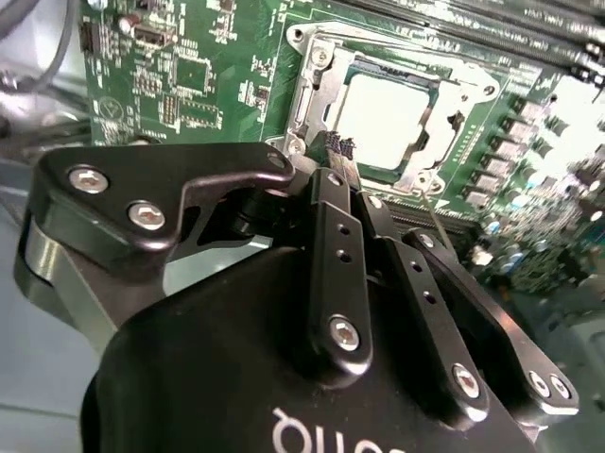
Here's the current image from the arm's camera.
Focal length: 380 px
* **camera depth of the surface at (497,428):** 7.6 centimeters
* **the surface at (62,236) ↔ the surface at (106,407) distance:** 3.5 centimeters
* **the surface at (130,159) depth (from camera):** 8.4 centimeters
